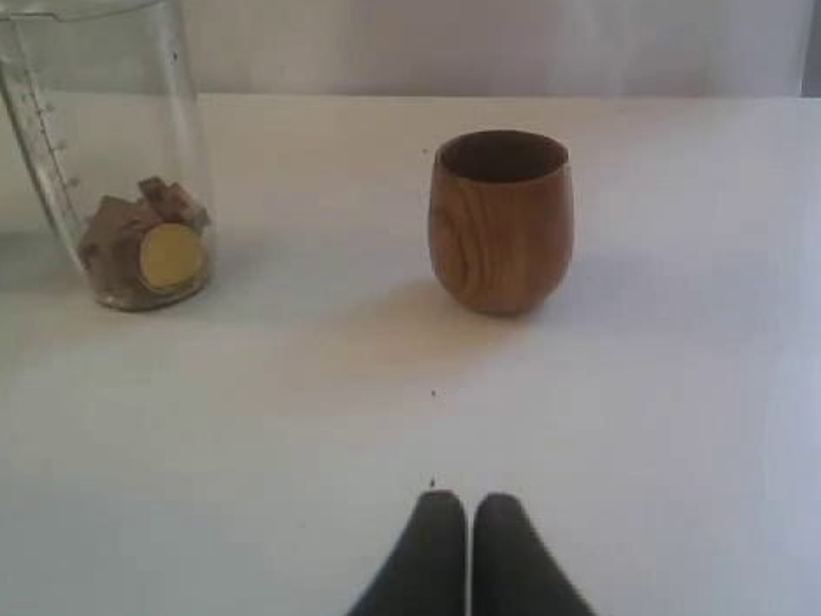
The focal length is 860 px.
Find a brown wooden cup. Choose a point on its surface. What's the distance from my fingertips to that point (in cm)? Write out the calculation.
Where the fingertips would meet: at (469, 592), depth ≈ 12.0 cm
Brown wooden cup: at (499, 222), depth ≈ 40.8 cm
Ahead = object depth − fingertip depth = 40.8 − 12.0 = 28.8 cm
Right of the fingertips ≈ 1.8 cm
Down from the fingertips ≈ -9.4 cm
Distance = √(ahead² + right² + down²) = √(28.8² + 1.8² + (-9.4)²) = 30.3 cm
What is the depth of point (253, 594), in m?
0.309
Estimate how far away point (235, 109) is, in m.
0.709
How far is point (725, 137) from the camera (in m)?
0.651
